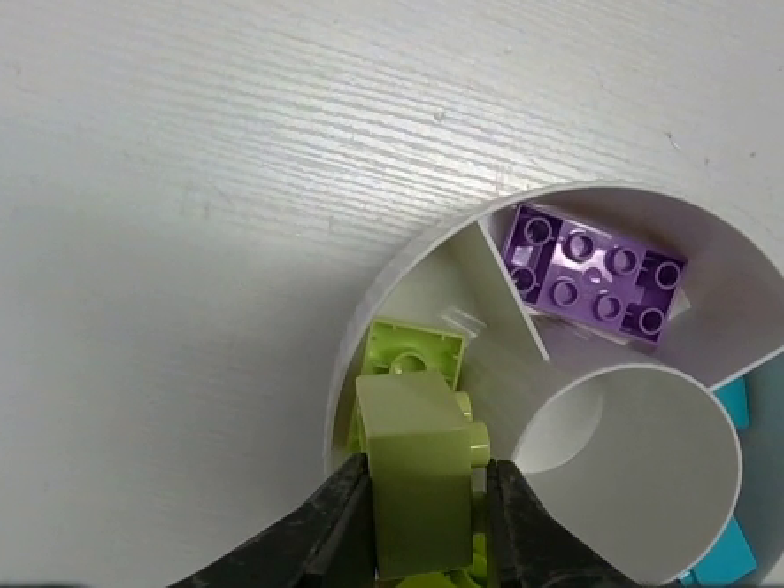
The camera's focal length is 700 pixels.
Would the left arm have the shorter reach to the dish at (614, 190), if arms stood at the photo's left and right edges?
no
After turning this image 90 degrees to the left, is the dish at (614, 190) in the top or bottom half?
top
